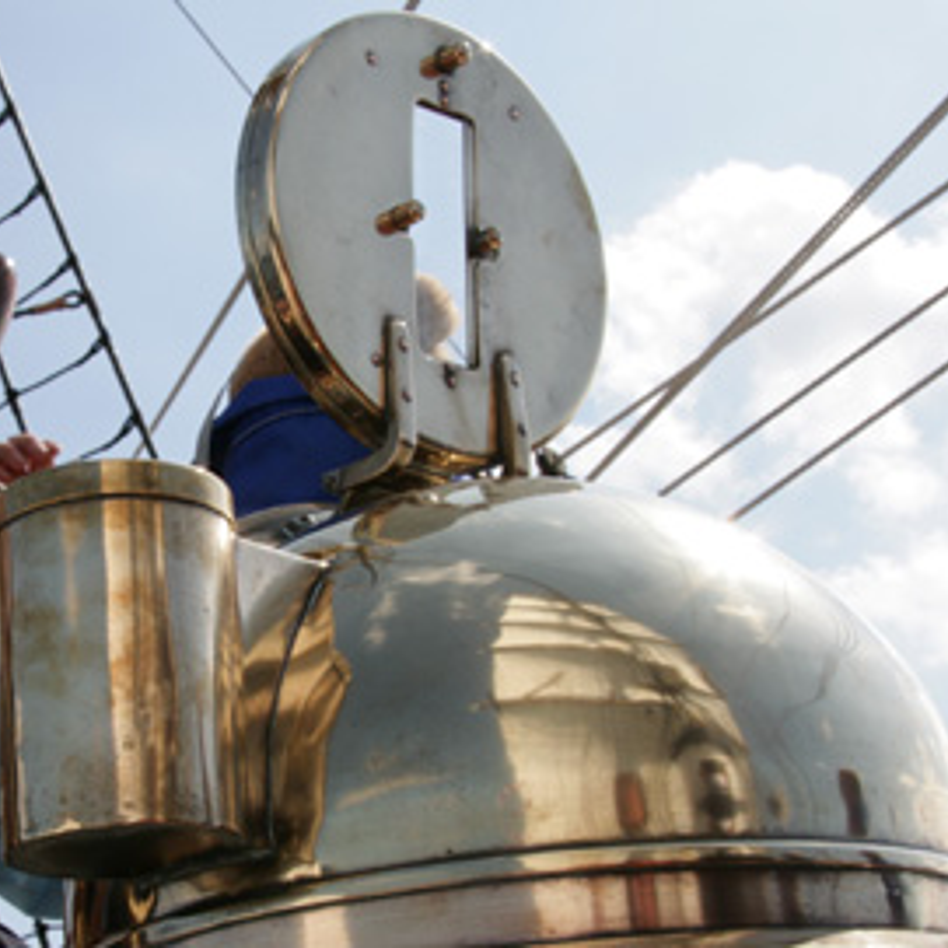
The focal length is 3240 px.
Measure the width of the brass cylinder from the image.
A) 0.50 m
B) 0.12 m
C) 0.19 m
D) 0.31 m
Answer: B)
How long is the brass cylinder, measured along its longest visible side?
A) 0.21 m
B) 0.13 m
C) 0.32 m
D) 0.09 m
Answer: A)
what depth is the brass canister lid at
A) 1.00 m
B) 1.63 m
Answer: B)
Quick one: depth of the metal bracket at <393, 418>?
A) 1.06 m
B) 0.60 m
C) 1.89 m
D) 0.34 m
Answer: C)
